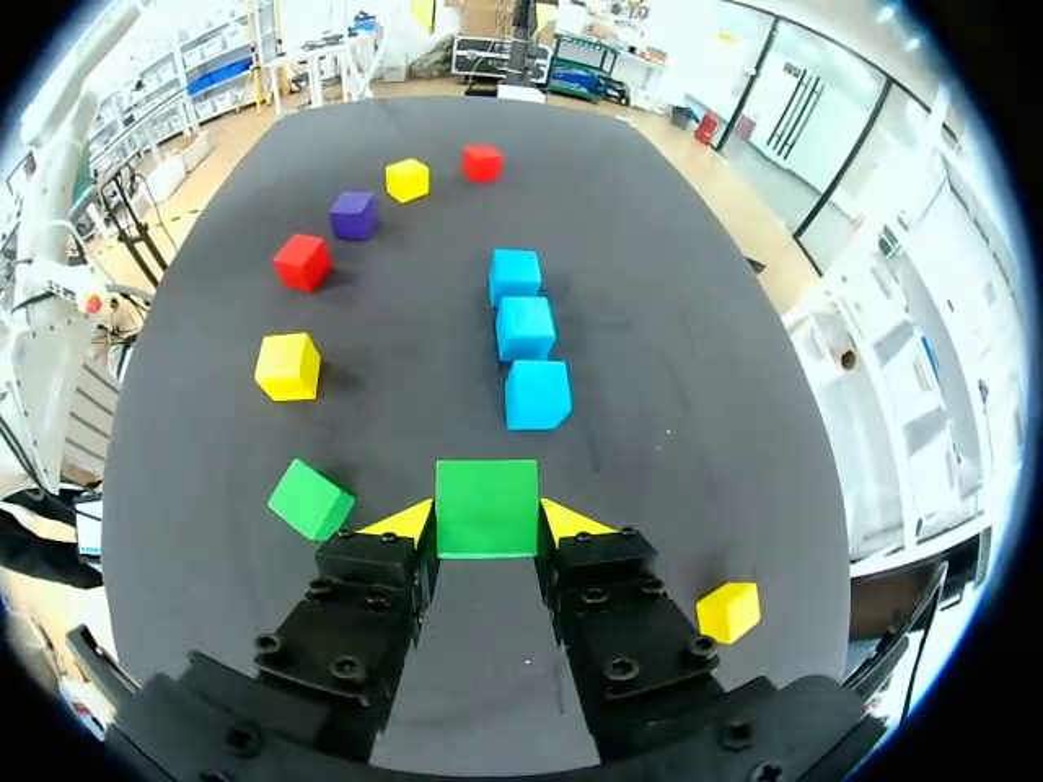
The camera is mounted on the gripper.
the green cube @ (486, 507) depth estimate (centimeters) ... 9.4
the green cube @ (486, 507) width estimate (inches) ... 1.2
